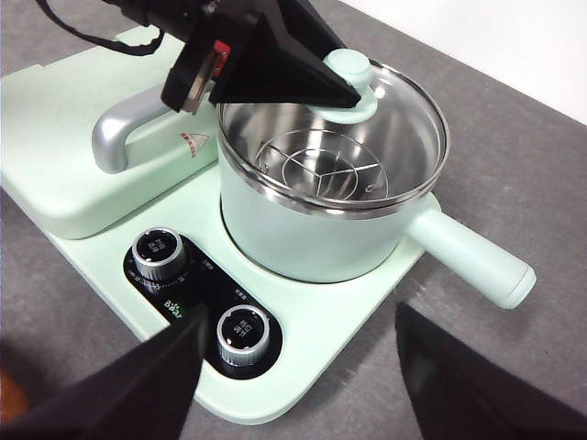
the steel rack @ (322,170) L-R distance from jaws: 17 mm to the right.
camera range to the steel rack @ (322,170): 340 mm.
